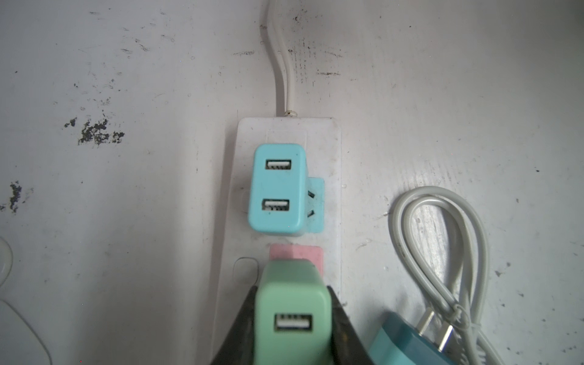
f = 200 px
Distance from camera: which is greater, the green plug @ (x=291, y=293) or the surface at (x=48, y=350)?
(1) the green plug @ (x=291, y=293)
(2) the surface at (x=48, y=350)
2
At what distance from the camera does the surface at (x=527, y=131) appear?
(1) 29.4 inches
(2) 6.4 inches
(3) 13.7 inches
2
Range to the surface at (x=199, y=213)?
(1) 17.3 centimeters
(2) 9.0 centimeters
1
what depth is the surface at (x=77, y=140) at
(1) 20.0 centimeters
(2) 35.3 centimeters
1
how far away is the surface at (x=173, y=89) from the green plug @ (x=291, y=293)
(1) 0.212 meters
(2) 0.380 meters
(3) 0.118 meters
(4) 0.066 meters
1
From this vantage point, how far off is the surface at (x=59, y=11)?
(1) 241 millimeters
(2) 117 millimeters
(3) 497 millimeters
1
